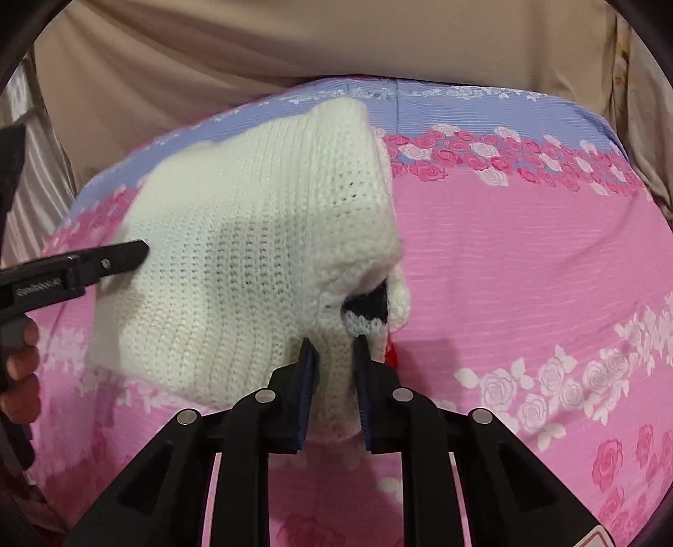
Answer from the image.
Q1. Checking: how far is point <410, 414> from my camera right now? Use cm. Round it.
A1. 7 cm.

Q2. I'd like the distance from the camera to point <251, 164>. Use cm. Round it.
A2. Its depth is about 15 cm.

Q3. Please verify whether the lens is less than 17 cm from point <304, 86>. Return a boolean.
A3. false

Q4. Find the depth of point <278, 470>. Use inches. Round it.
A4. Close to 4 in.

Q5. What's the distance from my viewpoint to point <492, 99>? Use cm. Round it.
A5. Maybe 29 cm.

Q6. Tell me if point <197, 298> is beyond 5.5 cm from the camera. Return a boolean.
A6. true

